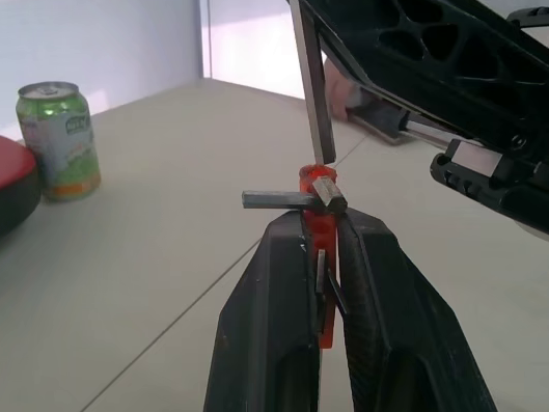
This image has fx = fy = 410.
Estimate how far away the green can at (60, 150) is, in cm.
43.1
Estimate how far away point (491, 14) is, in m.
0.09
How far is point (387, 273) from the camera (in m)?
0.07
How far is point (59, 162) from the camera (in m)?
0.42
